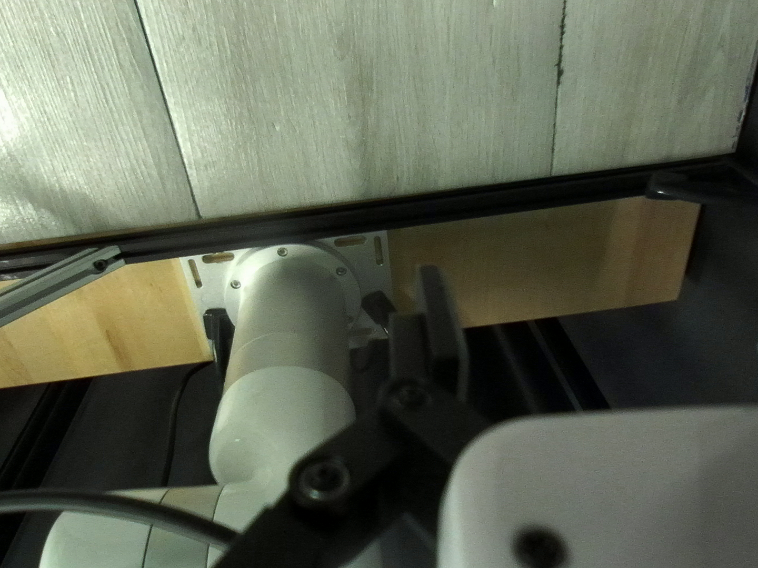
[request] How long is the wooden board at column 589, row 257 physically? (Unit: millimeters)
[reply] 285 millimeters
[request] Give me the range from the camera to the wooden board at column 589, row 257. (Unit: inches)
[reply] 21.2 inches
